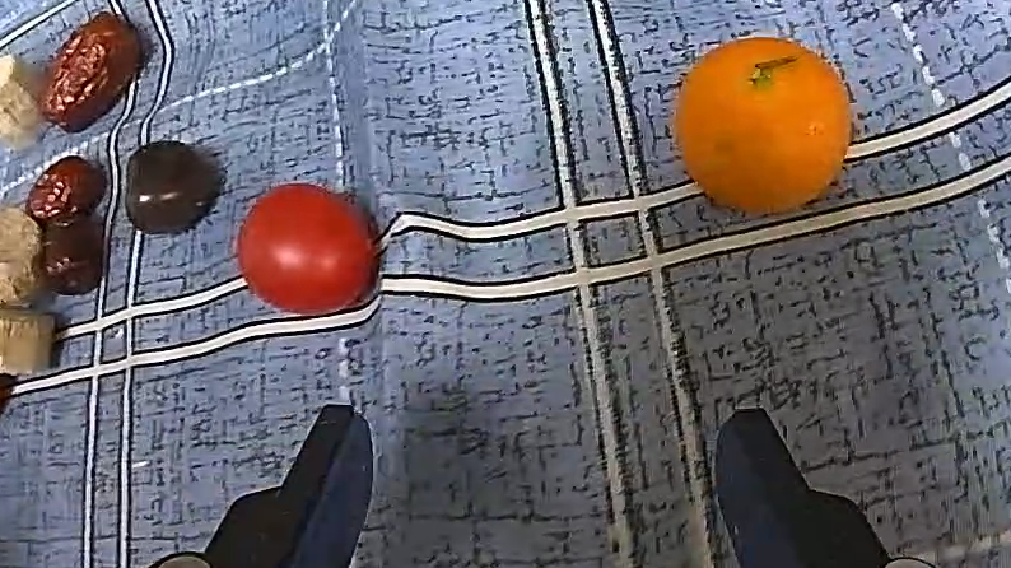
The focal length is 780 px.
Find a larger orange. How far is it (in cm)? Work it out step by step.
Position in the image: (763, 125)
Edges: (746, 36), (779, 213)
Size in the image = sqrt((779 - 746)^2 + (213 - 36)^2) = 180 px
True size ≈ 3.5 cm
Distance from the camera = focal length * true size / size in the image = 780 * 3.5 / 180 = 15.2 cm
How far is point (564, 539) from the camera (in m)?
0.143
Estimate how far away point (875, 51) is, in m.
0.165
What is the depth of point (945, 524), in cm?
12.1
